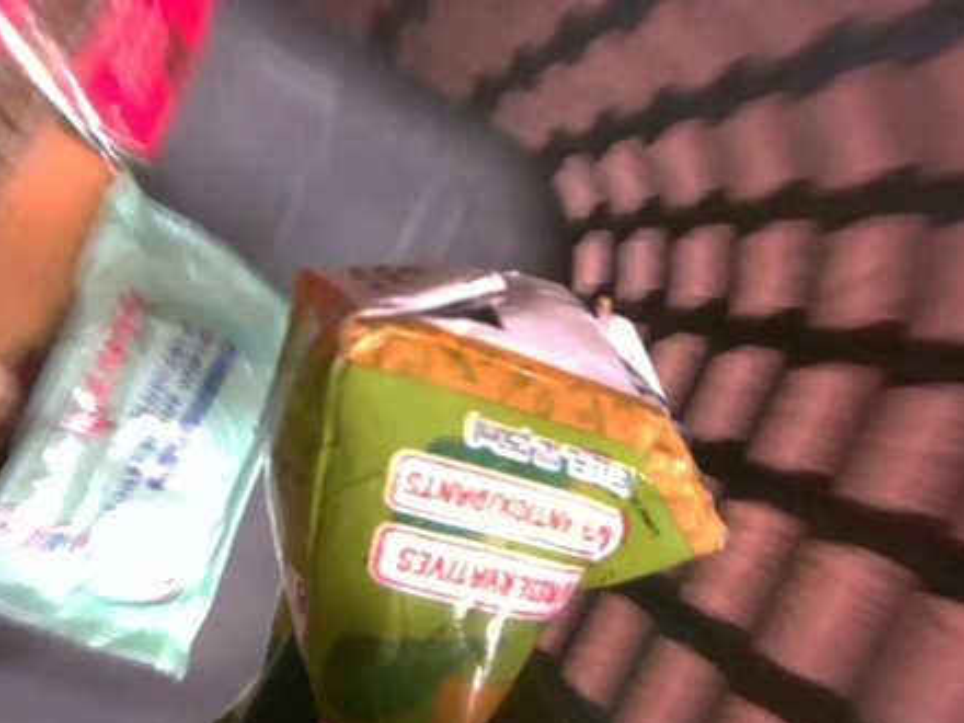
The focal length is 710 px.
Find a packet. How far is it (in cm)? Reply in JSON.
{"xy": [84, 551], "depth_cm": 21.5}
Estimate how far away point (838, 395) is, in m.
0.148
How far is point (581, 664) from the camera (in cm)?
18.3
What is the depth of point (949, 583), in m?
0.120
